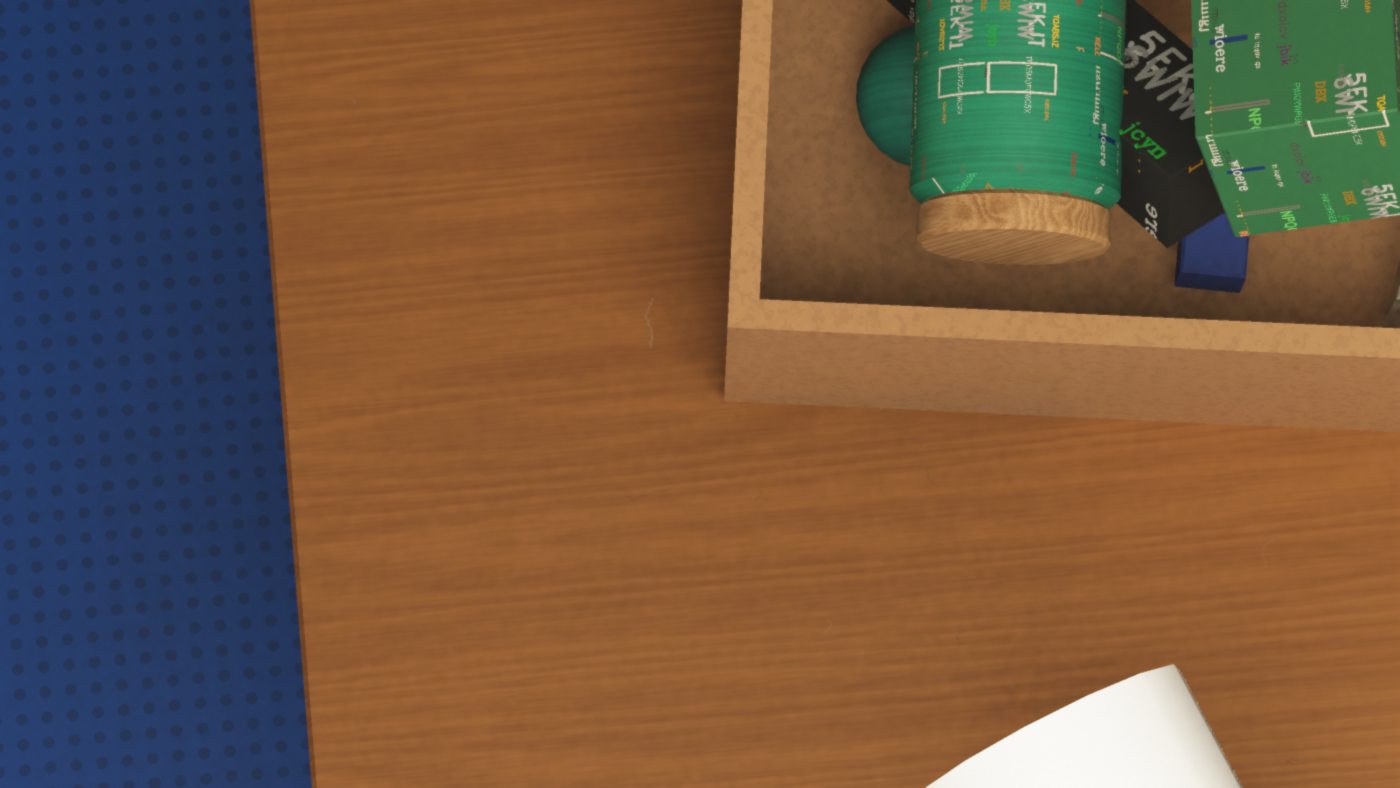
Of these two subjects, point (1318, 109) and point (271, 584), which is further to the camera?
point (271, 584)

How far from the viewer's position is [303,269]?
209.5 cm

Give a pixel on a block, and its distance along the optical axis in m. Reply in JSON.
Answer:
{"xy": [1212, 258], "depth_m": 2.069}

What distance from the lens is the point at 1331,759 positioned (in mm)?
2054

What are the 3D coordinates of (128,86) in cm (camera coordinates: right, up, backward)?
(-29.9, 16.1, -278.8)

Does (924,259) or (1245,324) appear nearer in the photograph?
(1245,324)

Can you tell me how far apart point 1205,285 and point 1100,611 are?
135 mm

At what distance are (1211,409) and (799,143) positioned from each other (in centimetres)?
19.5

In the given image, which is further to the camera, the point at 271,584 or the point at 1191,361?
the point at 271,584

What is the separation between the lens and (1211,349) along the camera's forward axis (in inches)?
77.44

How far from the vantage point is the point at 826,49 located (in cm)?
211.4

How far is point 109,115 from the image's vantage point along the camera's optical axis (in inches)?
109.62

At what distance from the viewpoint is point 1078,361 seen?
6.543ft

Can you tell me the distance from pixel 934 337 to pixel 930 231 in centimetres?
3.9

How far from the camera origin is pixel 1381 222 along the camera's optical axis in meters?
2.100

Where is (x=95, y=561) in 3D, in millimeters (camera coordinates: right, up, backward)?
(-309, -86, -2730)

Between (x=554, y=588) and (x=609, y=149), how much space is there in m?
0.178

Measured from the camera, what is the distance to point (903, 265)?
6.871ft
